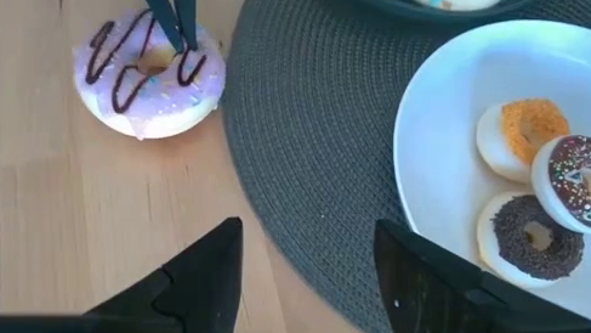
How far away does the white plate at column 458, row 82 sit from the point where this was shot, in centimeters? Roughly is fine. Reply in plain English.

Along the camera's viewing axis, the white plate at column 458, row 82 is 25 centimeters out.

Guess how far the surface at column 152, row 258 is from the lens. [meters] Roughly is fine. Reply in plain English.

The surface at column 152, row 258 appears at a camera distance of 0.21 meters.

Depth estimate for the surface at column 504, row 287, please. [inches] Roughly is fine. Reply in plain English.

The camera is separated from the surface at column 504, row 287 by 3 inches.

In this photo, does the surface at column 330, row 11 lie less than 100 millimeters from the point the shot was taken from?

No

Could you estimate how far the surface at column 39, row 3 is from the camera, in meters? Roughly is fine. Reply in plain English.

From the lens, the surface at column 39, row 3 is about 0.26 meters away.

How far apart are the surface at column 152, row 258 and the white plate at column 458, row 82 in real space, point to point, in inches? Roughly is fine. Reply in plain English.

As the crow flies, the surface at column 152, row 258 to the white plate at column 458, row 82 is 8 inches.

